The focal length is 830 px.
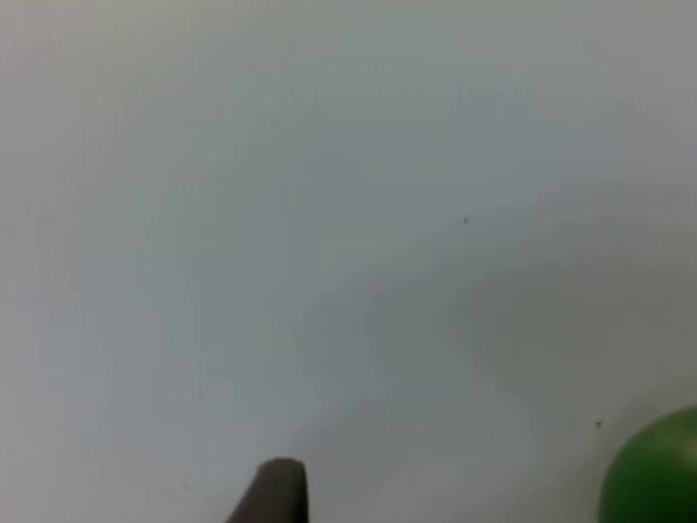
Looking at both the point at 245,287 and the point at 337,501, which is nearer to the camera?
the point at 337,501

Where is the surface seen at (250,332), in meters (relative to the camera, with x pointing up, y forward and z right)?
(-0.016, 0.181, -0.022)

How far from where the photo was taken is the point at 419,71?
0.22 metres

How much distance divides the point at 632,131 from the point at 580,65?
0.077 feet

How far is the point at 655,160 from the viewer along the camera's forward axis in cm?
21.1

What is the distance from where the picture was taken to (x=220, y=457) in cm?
16.7

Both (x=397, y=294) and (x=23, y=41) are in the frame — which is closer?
(x=397, y=294)

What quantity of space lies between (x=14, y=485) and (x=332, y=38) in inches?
5.32

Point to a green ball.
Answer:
(696, 504)

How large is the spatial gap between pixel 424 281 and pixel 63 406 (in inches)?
3.26

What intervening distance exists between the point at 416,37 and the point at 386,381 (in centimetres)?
9.9

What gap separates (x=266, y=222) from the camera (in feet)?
0.64

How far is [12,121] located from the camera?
20.4cm

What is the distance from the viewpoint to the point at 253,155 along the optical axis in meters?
0.20

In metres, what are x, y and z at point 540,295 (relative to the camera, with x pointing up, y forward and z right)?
(-0.008, 0.190, 0.044)

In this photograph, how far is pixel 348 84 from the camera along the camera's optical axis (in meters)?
0.22

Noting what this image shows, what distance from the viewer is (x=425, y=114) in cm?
21.3

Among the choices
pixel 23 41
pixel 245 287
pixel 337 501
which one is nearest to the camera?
pixel 337 501
